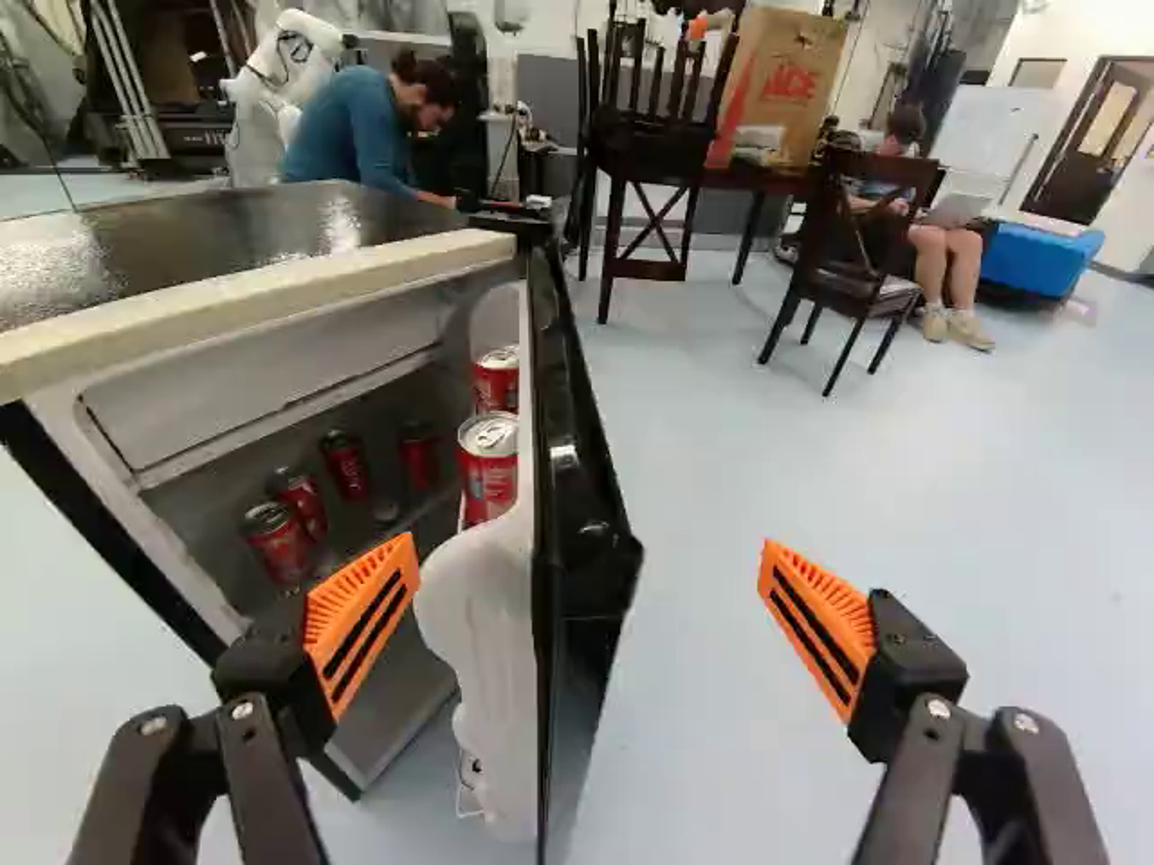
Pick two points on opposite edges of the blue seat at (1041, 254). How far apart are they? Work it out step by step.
Physical size ≈ 46.6 cm
Endpoints: (1038, 297), (1044, 227)
Size in pixels = sqrt((1044 - 1038)^2 + (297 - 227)^2) = 70 px
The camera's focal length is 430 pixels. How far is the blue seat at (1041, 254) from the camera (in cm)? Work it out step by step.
Distance from the camera = focal length * physical size / size in pixels = 430 * 46.6 / 70 = 286.3 cm
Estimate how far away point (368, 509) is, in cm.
68.7
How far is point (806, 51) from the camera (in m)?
1.963
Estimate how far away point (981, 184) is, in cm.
469.8
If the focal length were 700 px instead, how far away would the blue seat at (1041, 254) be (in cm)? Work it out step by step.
Distance from the camera = focal length * physical size / size in pixels = 700 * 46.6 / 70 = 466.0 cm
